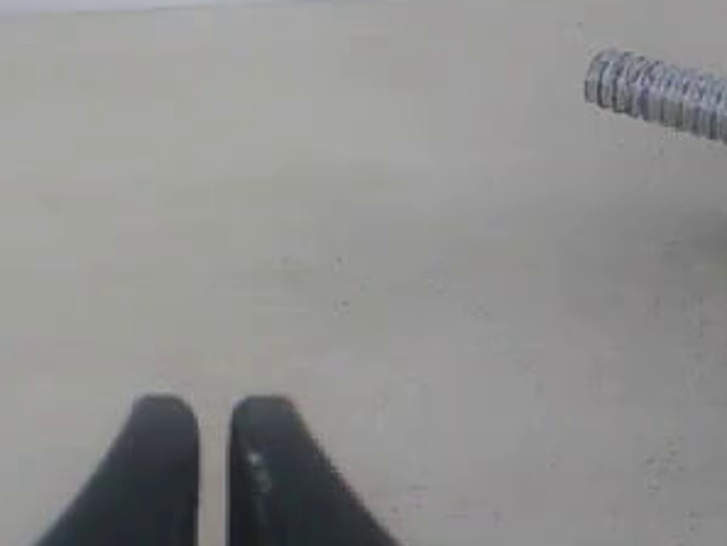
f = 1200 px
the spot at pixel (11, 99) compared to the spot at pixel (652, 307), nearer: spot at pixel (652, 307)
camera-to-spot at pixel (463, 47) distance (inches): 22.0
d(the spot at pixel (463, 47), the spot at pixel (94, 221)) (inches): 8.1
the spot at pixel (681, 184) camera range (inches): 18.1
